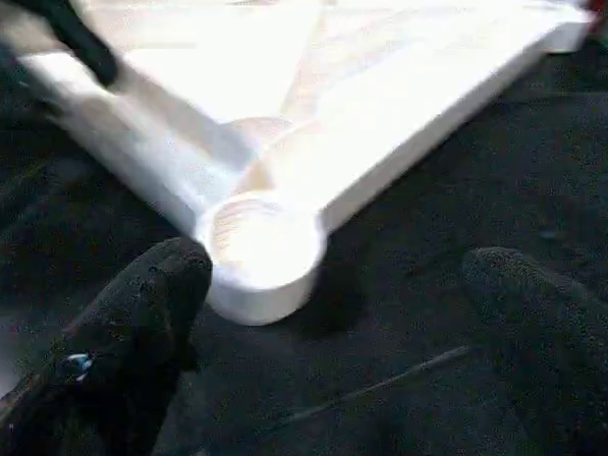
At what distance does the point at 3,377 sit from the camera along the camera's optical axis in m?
0.165

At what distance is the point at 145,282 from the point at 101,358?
0.76 inches

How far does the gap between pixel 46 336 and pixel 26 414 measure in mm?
151

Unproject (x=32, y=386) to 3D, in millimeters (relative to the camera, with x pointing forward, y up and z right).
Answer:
(56, -22, -37)

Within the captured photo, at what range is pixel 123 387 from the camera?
65mm

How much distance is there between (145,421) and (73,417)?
1.6 centimetres

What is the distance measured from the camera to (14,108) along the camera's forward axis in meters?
0.295

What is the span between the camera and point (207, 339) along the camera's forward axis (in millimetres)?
185

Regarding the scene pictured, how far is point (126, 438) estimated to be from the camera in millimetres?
66

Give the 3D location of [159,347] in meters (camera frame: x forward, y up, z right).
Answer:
(0.074, -0.022, -0.026)

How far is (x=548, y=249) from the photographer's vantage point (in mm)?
244

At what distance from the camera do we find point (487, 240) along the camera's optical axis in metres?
0.245

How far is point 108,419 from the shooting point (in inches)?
2.44
